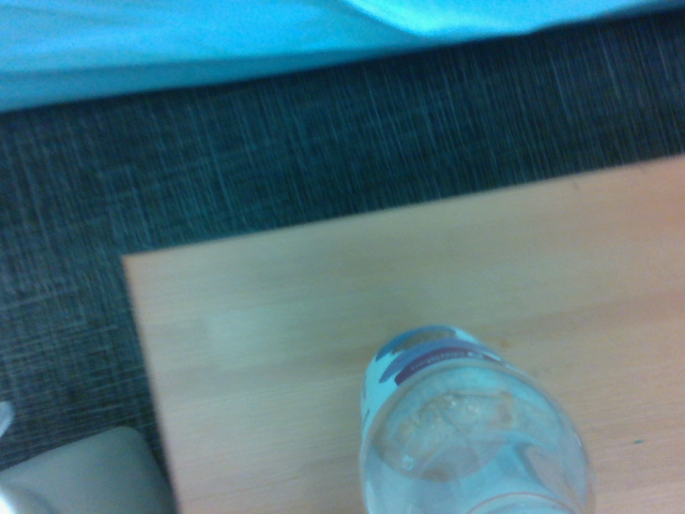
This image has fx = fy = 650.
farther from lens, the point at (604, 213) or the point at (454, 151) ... the point at (454, 151)
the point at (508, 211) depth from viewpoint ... 346 mm
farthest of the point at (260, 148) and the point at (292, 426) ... the point at (260, 148)
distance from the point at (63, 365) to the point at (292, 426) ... 550 mm
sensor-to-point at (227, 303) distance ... 345 mm
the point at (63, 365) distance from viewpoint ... 797 mm
